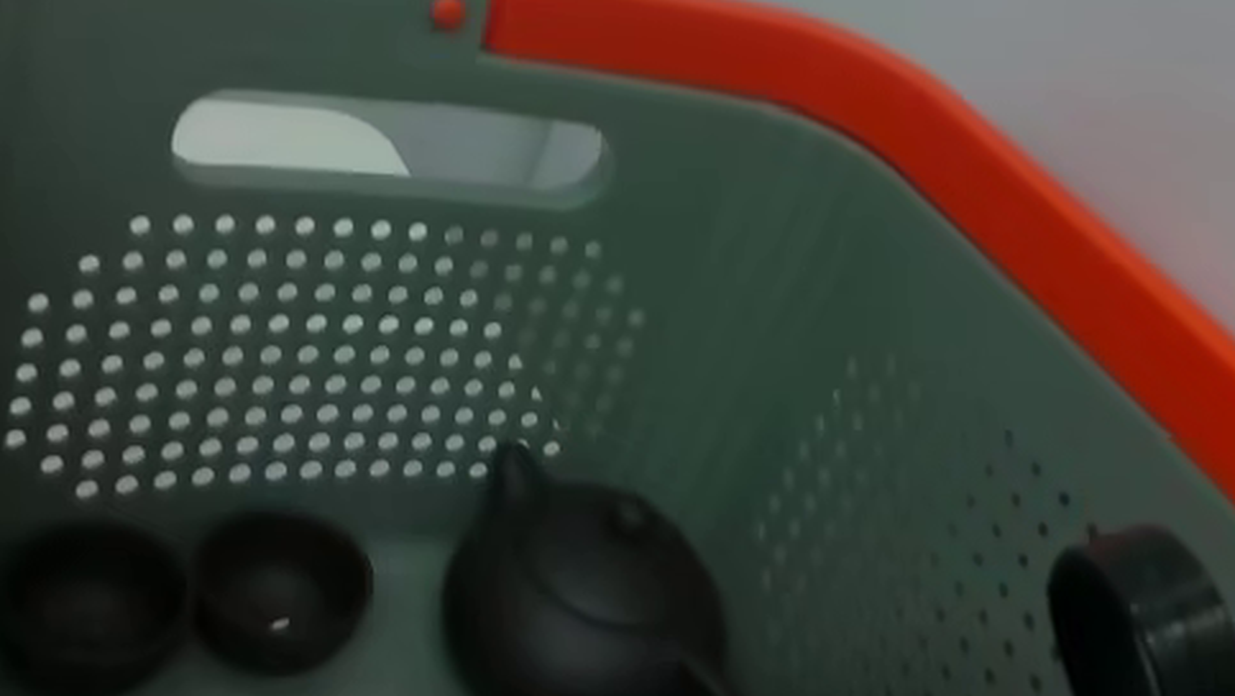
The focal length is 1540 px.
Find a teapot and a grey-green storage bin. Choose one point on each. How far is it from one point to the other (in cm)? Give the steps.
Teapot: pixel (584, 610), depth ≈ 41.1 cm
Grey-green storage bin: pixel (816, 321), depth ≈ 42.8 cm
Difference in the image plane ≈ 9.9 cm
Depth difference = 42.8 − 41.1 = 1.7 cm
Total distance = √(difference in the image plane² + depth difference²) = √(9.9² + 1.7²) = 10.0 cm
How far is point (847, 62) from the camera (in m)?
0.404
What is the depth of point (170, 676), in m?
0.397
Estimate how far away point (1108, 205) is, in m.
0.395
